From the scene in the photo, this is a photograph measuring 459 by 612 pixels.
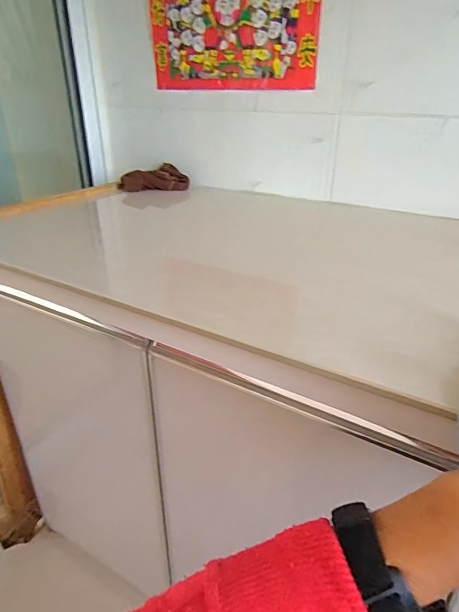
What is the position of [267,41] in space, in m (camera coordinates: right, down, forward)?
(0.072, -0.504, 0.802)

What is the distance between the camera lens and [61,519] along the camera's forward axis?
109.7cm

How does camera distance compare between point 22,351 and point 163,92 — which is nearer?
point 163,92

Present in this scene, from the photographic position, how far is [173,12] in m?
0.883

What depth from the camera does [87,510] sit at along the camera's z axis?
3.690ft

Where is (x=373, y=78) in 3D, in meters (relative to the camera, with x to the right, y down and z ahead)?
(0.251, -0.396, 0.736)

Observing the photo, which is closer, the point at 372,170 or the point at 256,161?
the point at 372,170

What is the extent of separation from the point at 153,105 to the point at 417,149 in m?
0.613

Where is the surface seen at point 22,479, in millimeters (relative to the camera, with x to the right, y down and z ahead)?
(-505, 423, 1026)

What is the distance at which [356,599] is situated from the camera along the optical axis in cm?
21.7

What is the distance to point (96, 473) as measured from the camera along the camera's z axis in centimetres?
116.4

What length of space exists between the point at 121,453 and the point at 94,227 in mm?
635

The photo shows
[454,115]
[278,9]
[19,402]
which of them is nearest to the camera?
[454,115]

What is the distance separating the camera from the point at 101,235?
1147mm

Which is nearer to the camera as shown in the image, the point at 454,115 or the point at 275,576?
the point at 275,576

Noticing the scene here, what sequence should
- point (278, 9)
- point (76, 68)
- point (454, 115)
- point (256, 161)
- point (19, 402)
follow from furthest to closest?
point (19, 402) → point (76, 68) → point (256, 161) → point (278, 9) → point (454, 115)

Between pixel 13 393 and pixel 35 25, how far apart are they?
3.199 ft

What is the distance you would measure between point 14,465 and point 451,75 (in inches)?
47.07

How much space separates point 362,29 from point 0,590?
141.0 cm

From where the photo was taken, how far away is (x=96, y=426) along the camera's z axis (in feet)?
3.966

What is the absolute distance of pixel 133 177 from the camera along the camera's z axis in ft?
3.139

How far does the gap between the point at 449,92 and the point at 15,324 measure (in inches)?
41.61

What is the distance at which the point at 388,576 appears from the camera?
0.730 feet
